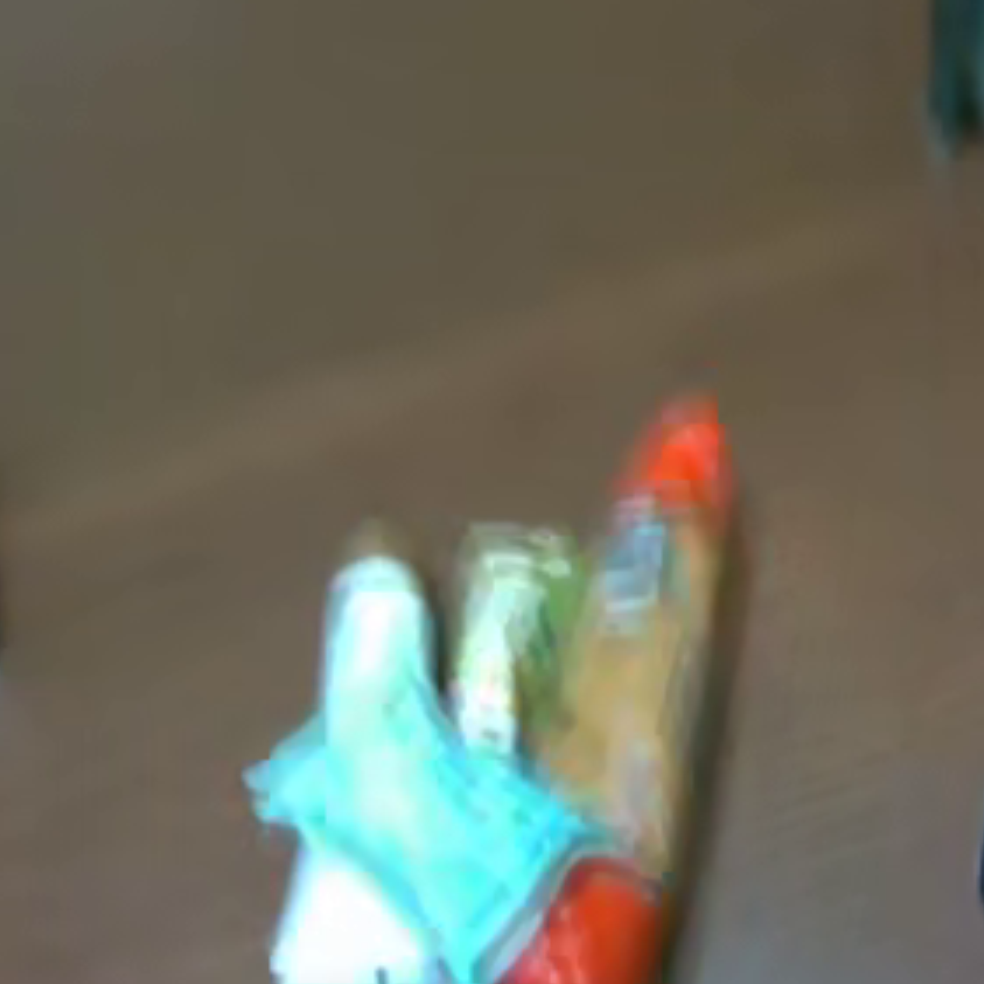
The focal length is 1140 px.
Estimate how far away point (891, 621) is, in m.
0.518
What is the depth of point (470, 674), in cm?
49.1
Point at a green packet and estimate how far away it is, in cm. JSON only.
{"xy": [520, 562], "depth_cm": 54.7}
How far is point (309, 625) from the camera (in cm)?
61.4
